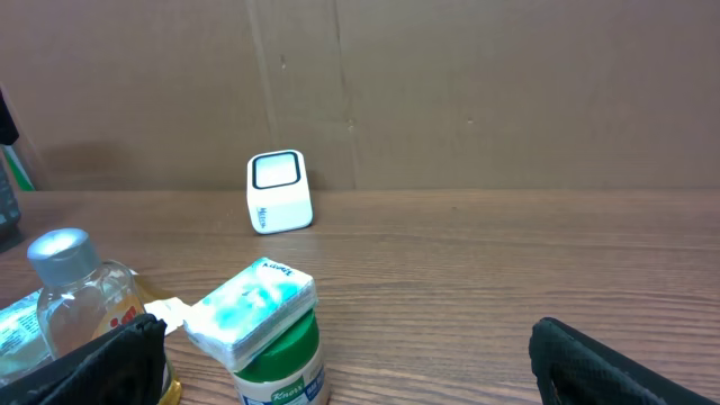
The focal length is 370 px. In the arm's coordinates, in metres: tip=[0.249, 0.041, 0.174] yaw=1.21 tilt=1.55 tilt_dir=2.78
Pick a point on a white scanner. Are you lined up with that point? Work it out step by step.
White scanner: pixel (278, 191)
Spot straight below the gripper: below the image
Gap right in the image ~ -0.129 m
Gap up in the image ~ 0.408 m
Image right, in the arm's axes = (cos(yaw), sin(yaw)) = (cos(1.21), sin(1.21)) = (0.353, 0.936)
Image up, in the arm's axes = (-sin(yaw), cos(yaw)) = (-0.936, 0.353)
Move = gap right * image right + gap up * image up = -0.129 * (0.353, 0.936) + 0.408 * (-0.936, 0.353) = (-0.427, 0.023) m
Target = tip + move = (0.249, 0.041) + (-0.427, 0.023) = (-0.178, 0.064) m
Distance to move = sqrt((-0.427)**2 + 0.023**2) = 0.428 m
Lined up (within 0.02 m)? 0.428 >= 0.02, so no
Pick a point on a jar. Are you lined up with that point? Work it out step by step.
Jar: pixel (287, 360)
Spot straight below the gripper: below the image
Gap right in the image ~ -0.056 m
Gap up in the image ~ 0.094 m
Image right, in the arm's axes = (cos(yaw), sin(yaw)) = (cos(1.21), sin(1.21)) = (0.353, 0.936)
Image up, in the arm's axes = (-sin(yaw), cos(yaw)) = (-0.936, 0.353)
Move = gap right * image right + gap up * image up = -0.056 * (0.353, 0.936) + 0.094 * (-0.936, 0.353) = (-0.108, -0.019) m
Target = tip + move = (0.249, 0.041) + (-0.108, -0.019) = (0.141, 0.022) m
Distance to move = sqrt((-0.108)**2 + (-0.019)**2) = 0.110 m
Lined up (within 0.02 m)? 0.110 >= 0.02, so no
